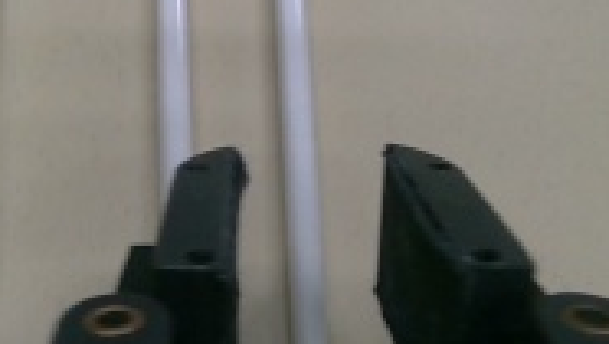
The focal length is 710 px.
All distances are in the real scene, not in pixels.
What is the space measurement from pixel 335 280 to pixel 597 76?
88 millimetres

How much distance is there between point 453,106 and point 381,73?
1.7cm

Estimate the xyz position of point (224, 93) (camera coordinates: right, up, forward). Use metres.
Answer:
(-0.017, 0.016, 0.148)

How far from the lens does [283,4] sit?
0.539 feet

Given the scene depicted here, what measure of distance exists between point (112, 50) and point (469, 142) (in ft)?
0.257

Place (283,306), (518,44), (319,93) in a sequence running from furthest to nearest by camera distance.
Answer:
1. (518,44)
2. (319,93)
3. (283,306)

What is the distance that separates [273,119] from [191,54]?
23 mm

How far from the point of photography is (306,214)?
0.443ft

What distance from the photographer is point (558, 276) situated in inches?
5.60

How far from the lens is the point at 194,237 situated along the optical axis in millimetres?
79

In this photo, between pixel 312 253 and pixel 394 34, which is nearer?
pixel 312 253

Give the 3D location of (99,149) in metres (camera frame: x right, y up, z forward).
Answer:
(-0.039, 0.004, 0.134)

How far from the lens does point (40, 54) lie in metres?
0.142

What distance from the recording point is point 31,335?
0.113m

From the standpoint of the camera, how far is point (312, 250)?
0.431 ft

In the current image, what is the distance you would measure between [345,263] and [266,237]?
0.015 metres

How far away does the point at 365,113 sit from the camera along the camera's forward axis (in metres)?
0.153

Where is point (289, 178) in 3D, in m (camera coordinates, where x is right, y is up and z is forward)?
(-0.003, -0.001, 0.139)

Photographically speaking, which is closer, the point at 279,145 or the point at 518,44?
the point at 279,145

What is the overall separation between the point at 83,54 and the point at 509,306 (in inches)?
4.14

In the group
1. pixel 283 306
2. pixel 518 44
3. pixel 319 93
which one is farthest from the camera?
pixel 518 44

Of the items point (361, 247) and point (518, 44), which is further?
point (518, 44)

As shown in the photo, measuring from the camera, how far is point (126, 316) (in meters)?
0.072
